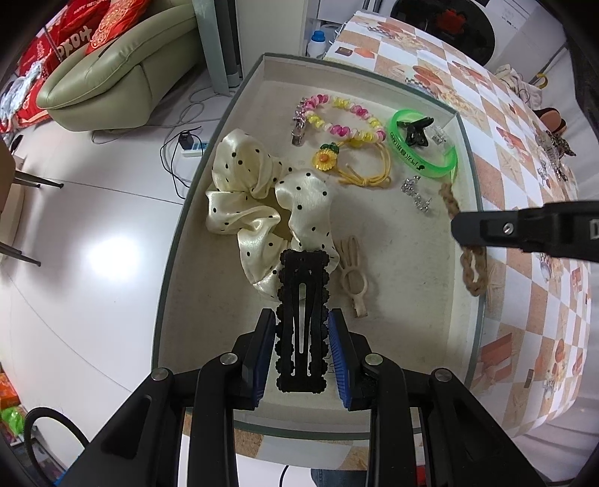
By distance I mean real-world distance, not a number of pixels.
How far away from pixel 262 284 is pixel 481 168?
27.4 cm

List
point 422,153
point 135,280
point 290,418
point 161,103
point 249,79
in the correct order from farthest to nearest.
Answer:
1. point 161,103
2. point 135,280
3. point 422,153
4. point 249,79
5. point 290,418

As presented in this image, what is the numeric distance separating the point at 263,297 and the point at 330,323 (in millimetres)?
50

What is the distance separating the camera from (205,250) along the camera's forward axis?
0.146 meters

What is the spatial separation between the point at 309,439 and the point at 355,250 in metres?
0.126

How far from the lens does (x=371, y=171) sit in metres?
0.171

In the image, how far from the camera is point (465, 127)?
0.211 metres

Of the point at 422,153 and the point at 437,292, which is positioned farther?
the point at 422,153

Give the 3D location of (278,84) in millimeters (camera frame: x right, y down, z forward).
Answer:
(-24, -176, 188)

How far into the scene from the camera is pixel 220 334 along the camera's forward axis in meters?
0.138

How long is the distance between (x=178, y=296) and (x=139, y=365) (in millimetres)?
804

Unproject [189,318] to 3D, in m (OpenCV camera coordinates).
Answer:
(-0.074, 0.041, 0.135)

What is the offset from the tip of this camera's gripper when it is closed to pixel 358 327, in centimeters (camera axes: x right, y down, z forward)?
(3.8, 1.4, 1.6)

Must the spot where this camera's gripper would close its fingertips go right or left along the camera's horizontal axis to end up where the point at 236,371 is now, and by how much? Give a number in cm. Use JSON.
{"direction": "left", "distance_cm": 2.3}

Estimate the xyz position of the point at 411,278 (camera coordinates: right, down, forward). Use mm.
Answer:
(82, 17, 158)

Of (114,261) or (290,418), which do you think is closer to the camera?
(290,418)

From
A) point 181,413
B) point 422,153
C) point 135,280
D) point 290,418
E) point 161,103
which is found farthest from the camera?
point 161,103

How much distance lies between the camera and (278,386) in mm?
108

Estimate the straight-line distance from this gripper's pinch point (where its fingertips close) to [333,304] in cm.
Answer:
2.7

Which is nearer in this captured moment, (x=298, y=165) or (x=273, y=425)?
(x=273, y=425)

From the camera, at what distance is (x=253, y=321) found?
0.464 feet

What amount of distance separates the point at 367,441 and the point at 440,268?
0.150 meters

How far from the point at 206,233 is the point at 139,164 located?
941mm

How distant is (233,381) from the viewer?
0.069m

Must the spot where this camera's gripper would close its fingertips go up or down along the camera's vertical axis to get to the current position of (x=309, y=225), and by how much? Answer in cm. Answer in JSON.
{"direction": "up", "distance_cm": 5.1}

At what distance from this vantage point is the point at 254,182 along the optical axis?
0.121 m

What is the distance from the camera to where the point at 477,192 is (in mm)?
150
